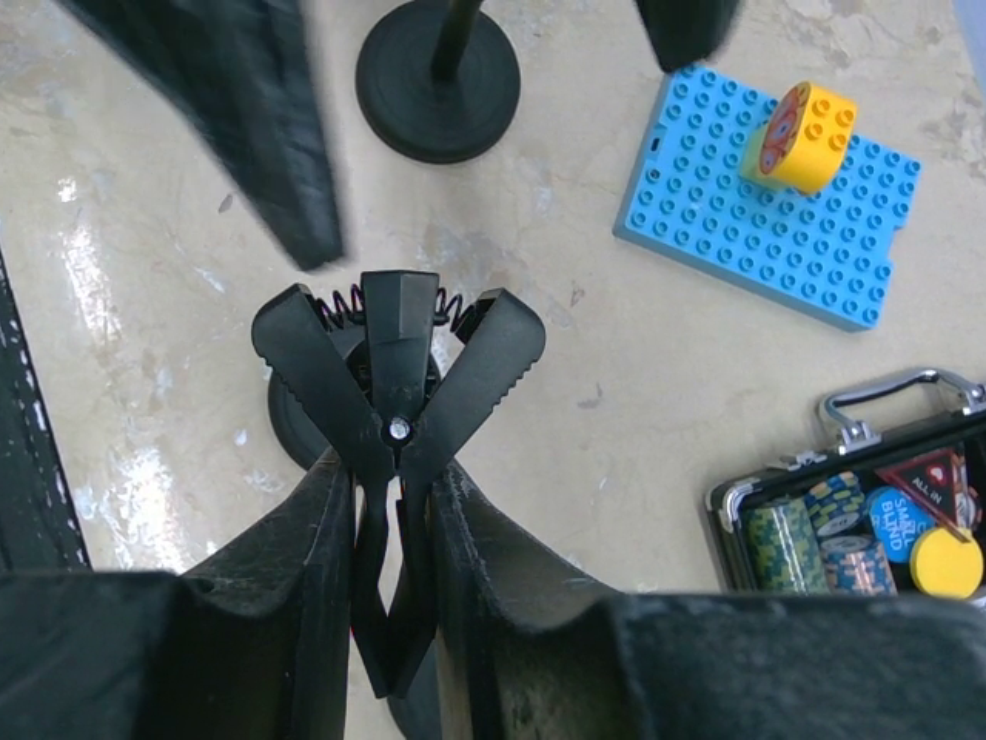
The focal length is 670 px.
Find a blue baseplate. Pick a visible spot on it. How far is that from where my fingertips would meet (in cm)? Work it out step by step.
Where the fingertips would meet: pixel (388, 498), depth ≈ 14.8 cm
Blue baseplate: pixel (791, 245), depth ≈ 45.1 cm
Forward = object depth - fingertip depth = 45.1 - 14.8 = 30.3 cm
Right of the fingertips ≈ 26.9 cm
Down from the fingertips ≈ -11.7 cm
Total distance = √(forward² + right² + down²) = √(30.3² + 26.9² + (-11.7)²) = 42.2 cm
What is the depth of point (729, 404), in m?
0.459
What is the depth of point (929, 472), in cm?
45.0
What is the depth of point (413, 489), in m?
0.121
